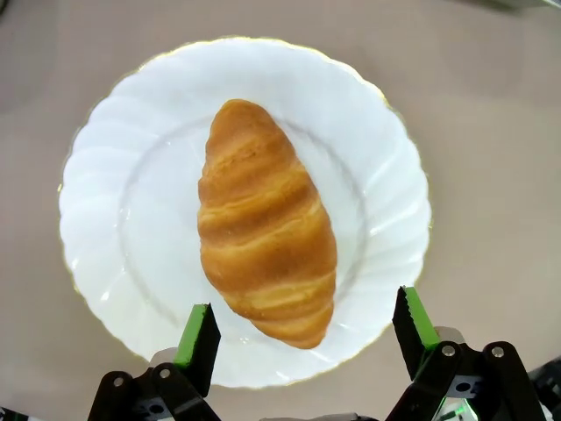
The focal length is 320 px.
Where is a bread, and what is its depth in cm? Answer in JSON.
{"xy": [266, 224], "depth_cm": 13.7}
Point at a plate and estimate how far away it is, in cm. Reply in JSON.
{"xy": [114, 175], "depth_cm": 15.5}
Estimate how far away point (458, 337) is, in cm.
9.5
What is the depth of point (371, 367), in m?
0.239
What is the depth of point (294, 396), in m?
0.245
